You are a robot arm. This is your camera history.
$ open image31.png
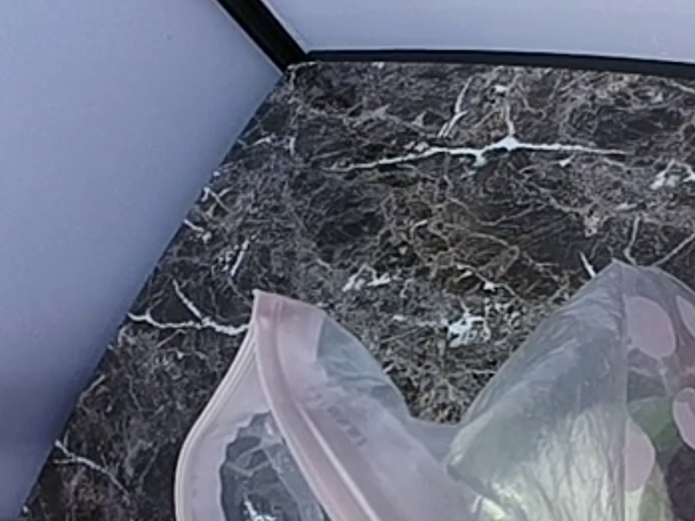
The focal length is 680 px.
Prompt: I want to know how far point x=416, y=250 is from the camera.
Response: 525 mm or so.

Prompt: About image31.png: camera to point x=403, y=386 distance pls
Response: About 465 mm from the camera.

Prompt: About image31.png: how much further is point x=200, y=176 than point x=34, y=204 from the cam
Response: Point x=200, y=176 is 133 mm farther back.

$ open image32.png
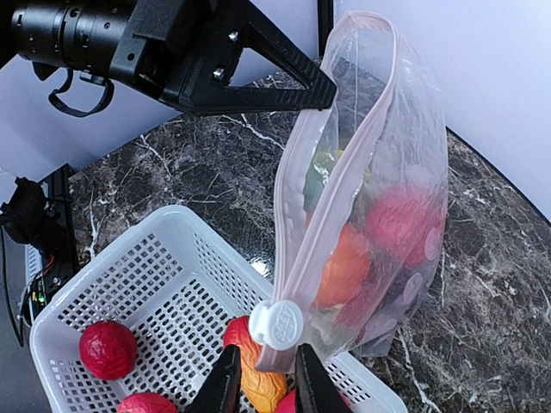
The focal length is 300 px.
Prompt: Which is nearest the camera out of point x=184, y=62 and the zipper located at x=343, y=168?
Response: Looks like the zipper located at x=343, y=168.

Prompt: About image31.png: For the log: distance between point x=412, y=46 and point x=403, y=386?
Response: About 389 mm, straight-line.

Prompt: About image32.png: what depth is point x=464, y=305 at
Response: Maybe 317 mm.

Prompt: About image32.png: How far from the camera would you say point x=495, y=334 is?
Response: It's about 285 mm away.

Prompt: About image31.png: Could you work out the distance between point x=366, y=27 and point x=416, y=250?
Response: Straight line: 310 mm.

